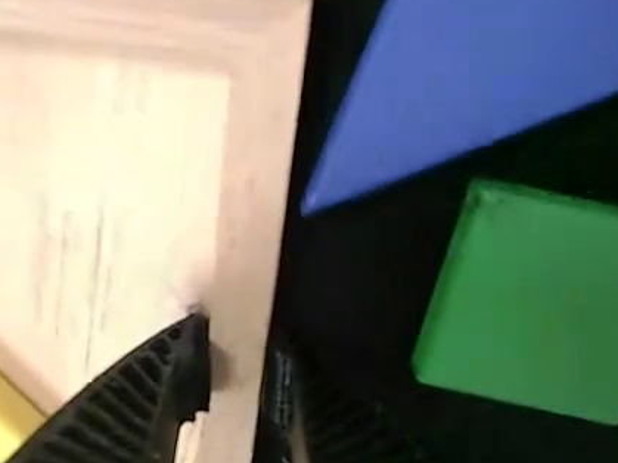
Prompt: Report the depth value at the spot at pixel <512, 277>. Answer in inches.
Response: 4.2

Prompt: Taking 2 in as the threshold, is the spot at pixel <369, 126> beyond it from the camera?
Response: yes

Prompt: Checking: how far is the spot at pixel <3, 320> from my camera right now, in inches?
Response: 5.0

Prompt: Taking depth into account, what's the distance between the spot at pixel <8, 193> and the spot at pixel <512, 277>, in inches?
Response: 3.4

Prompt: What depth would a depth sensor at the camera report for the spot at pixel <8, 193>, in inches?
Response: 4.6

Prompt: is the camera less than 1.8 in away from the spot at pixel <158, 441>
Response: no

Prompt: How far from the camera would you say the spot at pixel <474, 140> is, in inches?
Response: 4.1

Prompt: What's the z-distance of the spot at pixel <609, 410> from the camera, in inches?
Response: 4.5

